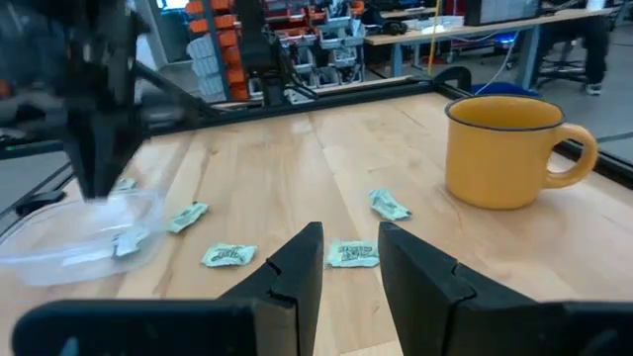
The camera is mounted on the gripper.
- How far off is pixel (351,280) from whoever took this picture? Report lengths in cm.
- Estimated at 27.5 centimetres.
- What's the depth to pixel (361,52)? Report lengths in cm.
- 242.8 centimetres from the camera.
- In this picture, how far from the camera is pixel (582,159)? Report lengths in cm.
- Close to 31.7 centimetres.
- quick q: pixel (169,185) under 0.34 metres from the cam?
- no
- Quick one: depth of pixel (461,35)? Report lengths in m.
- 2.314 metres or so.
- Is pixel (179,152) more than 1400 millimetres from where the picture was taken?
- no
